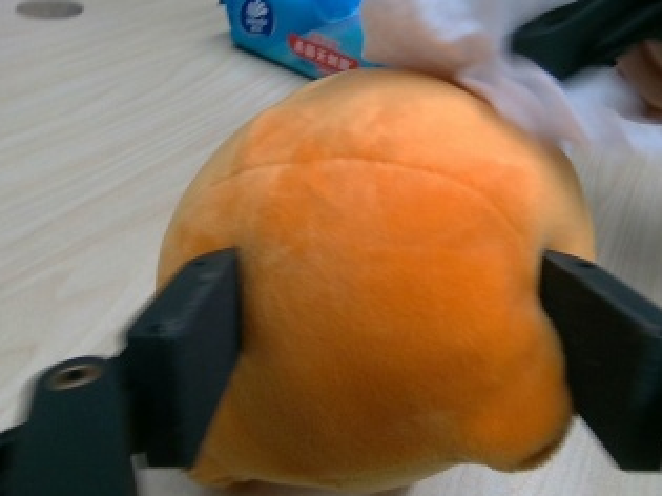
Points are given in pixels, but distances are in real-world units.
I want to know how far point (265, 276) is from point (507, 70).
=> 0.080 metres
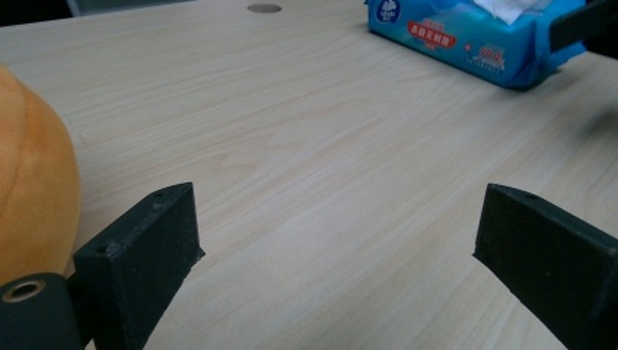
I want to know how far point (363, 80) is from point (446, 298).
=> 0.216 metres
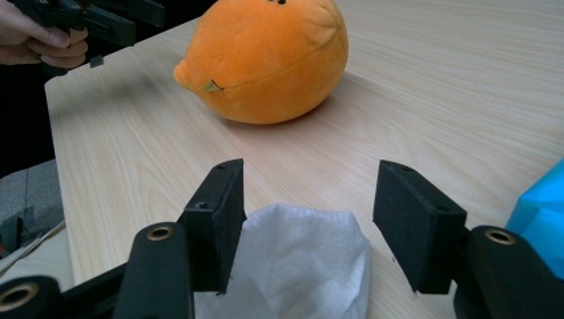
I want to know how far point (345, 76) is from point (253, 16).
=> 0.139 metres
